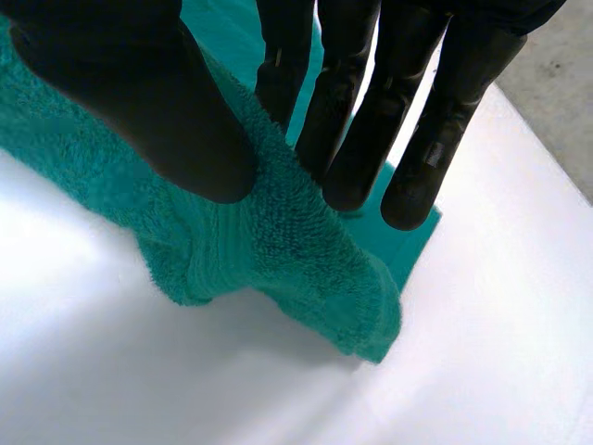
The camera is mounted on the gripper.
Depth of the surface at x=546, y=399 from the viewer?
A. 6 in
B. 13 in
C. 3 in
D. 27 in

B

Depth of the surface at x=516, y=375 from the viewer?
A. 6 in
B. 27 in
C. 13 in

C

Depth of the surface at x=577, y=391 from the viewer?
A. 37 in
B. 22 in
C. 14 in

C

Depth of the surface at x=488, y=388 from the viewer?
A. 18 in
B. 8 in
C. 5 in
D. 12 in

D

